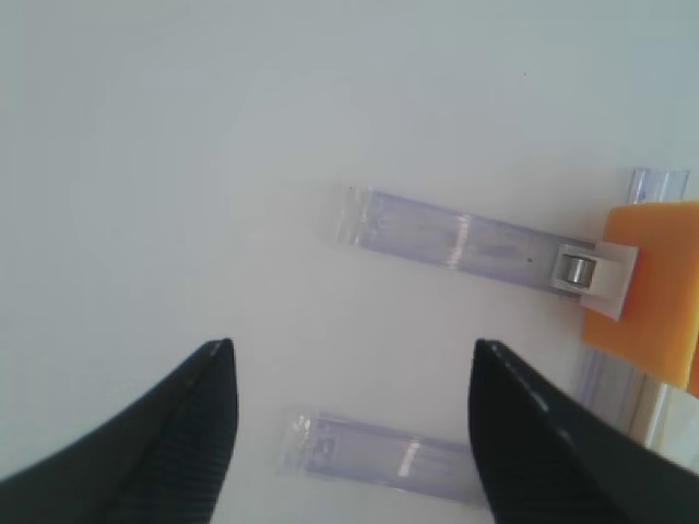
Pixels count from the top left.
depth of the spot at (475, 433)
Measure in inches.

Somewhere near 4.5 in.

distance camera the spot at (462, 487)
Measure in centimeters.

Its depth is about 33.4 cm.

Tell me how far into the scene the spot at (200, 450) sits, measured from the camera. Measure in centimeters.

Roughly 9.4 cm from the viewpoint.

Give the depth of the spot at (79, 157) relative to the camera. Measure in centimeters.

Around 30.8 cm.

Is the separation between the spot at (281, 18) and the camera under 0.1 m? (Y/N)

N.

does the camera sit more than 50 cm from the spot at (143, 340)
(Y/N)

N.

